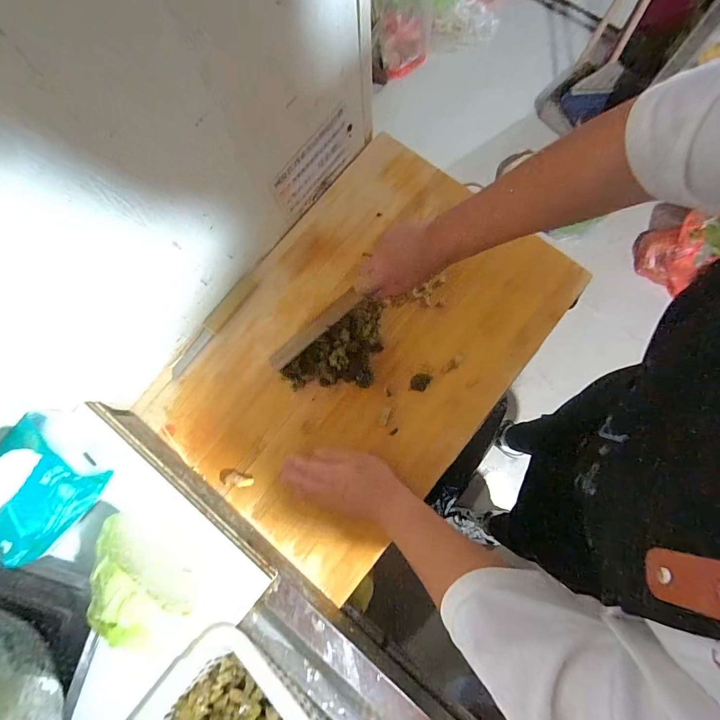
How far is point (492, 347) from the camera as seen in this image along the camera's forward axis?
0.511 meters

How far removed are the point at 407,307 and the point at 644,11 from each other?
1329 mm

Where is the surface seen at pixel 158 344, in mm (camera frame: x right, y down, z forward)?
(-272, -22, 510)

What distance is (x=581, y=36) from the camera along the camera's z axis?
1556 mm

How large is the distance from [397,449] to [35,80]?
466mm

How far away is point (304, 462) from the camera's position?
46.1 centimetres

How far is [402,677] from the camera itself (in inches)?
16.69

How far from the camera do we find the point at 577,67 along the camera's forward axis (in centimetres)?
124.8

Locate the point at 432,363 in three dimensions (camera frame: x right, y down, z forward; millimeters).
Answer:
(101, 4, 508)

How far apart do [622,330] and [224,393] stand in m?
1.391

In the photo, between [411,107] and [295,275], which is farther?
[411,107]

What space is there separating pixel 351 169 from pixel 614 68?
3.918 ft

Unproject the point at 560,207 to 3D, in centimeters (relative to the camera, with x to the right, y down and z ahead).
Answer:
(19.4, -14.7, 35.2)

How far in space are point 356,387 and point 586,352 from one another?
1078mm

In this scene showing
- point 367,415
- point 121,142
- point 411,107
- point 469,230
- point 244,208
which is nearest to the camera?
point 121,142

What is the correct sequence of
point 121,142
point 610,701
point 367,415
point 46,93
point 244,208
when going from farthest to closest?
point 367,415
point 244,208
point 121,142
point 46,93
point 610,701

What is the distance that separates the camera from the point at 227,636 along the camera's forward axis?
14.99 inches

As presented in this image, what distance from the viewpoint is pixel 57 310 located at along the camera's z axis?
1.453ft

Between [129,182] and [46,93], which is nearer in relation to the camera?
[46,93]

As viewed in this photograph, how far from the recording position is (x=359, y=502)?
0.422m

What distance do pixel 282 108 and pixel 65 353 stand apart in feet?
1.268

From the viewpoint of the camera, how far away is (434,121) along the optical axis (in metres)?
1.825

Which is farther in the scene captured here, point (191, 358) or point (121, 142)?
point (191, 358)
